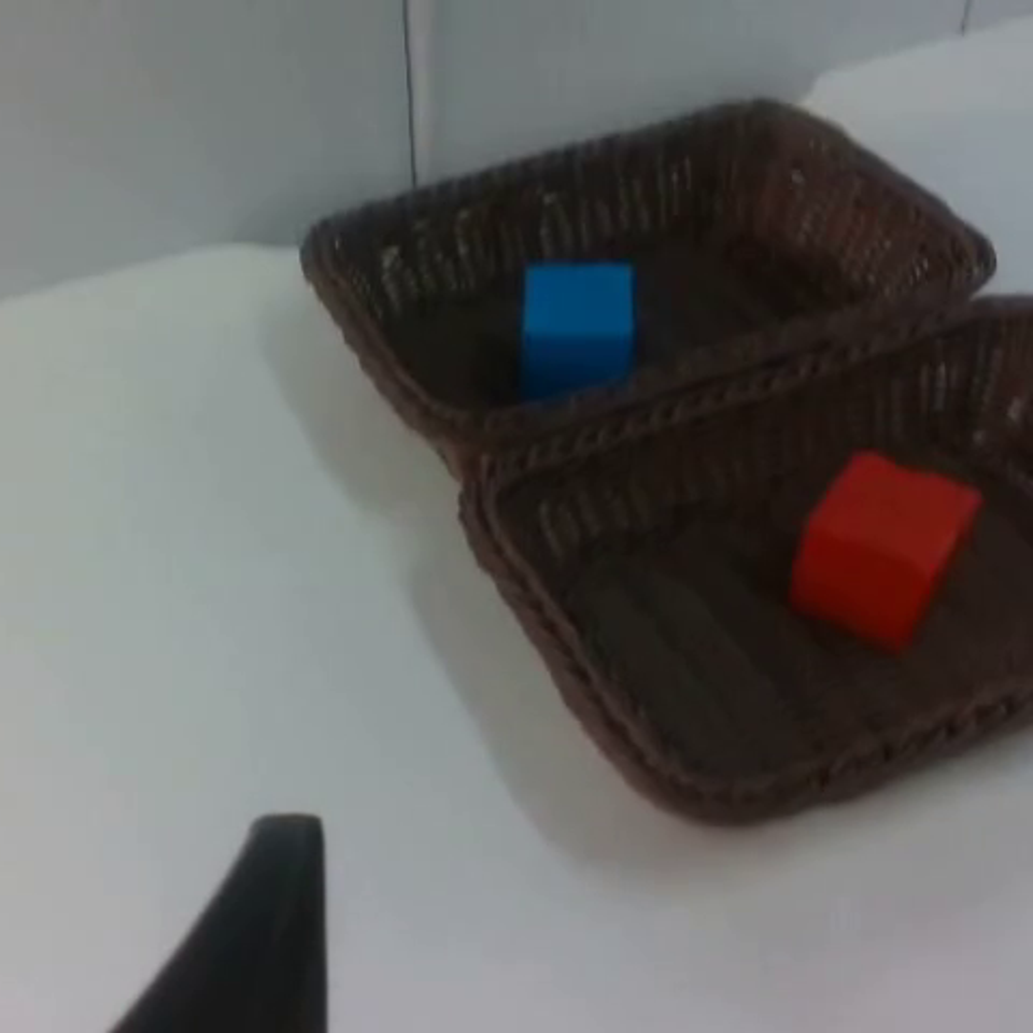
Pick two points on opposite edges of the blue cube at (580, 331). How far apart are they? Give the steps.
True size ≈ 4.8 cm
Opposite edges: (524, 331), (633, 331)
Size in the image = 633 - 524 = 109 px
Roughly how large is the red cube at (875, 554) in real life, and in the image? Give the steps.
True size ≈ 6.7 cm
Opposite edges: (844, 628), (912, 469)
Size in the image = √((912 - 844)² + (628 - 469)²) = 173 px
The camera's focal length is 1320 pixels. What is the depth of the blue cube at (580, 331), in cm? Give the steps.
Depth = focal length × true size / size in the image = 1320 × 4.8 / 109 = 58.1 cm
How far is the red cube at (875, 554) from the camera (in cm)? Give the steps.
Depth = focal length × true size / size in the image = 1320 × 6.7 / 173 = 51.1 cm
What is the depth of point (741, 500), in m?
0.58
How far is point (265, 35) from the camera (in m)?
0.72
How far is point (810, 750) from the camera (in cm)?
49.3
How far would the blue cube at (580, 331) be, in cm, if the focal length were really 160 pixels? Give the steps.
Depth = focal length × true size / size in the image = 160 × 4.8 / 109 = 7.0 cm
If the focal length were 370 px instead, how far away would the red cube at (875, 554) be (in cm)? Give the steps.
Depth = focal length × true size / size in the image = 370 × 6.7 / 173 = 14.3 cm
